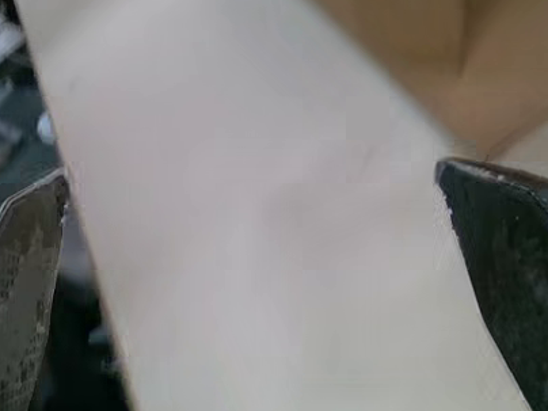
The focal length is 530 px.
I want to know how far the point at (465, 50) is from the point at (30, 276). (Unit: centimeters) It's about 16 cm.
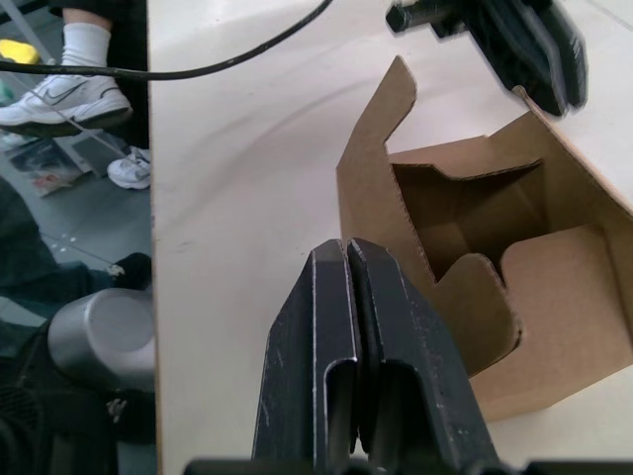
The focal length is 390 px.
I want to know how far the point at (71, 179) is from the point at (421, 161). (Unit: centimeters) It's about 141 cm.
